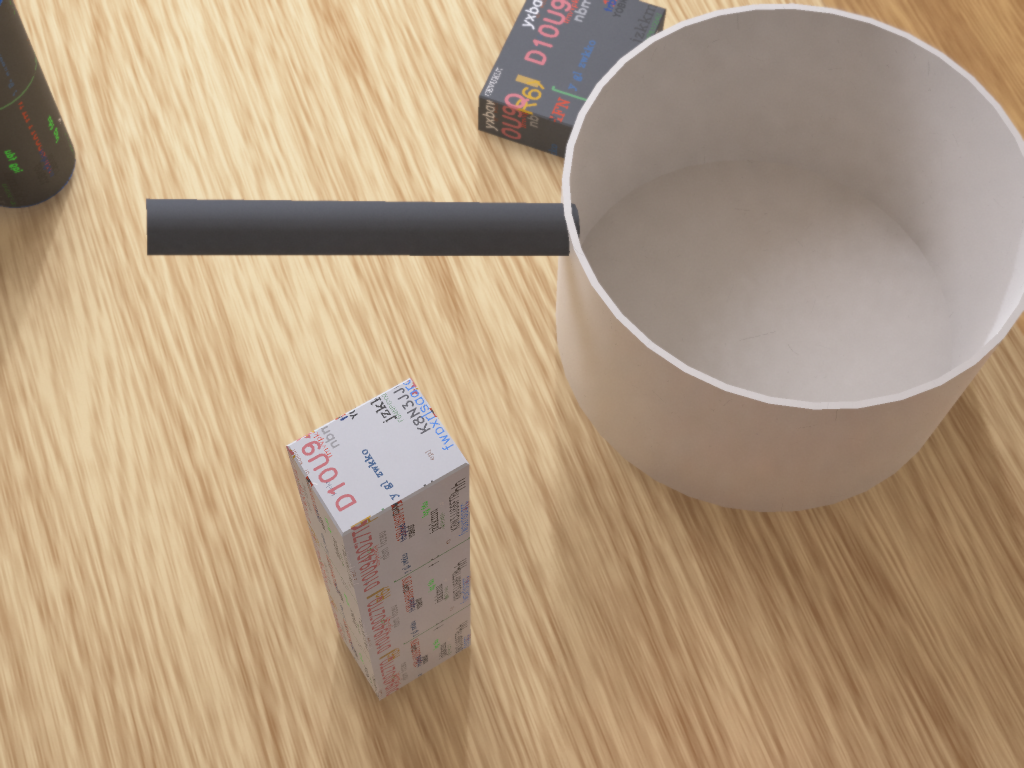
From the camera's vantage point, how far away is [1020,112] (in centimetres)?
183.7

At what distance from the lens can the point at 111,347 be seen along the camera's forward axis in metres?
0.70

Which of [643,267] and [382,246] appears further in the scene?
[643,267]

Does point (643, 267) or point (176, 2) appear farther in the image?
point (176, 2)

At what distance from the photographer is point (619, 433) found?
2.168 feet

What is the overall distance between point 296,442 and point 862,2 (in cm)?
162.6

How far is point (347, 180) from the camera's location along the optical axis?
0.74 metres

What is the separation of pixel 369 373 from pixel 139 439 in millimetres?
110

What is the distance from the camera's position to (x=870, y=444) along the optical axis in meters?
0.60

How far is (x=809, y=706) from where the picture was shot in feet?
2.06

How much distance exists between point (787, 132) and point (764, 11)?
0.290ft

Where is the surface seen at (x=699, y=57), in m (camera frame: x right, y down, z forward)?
(0.086, -0.149, 0.669)

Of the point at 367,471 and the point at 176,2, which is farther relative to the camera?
the point at 176,2

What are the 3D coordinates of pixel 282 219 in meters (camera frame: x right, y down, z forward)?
(-0.089, -0.064, 0.571)

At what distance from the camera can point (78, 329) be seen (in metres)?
0.70

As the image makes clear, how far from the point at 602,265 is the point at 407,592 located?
0.25 meters

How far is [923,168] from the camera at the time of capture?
0.69m
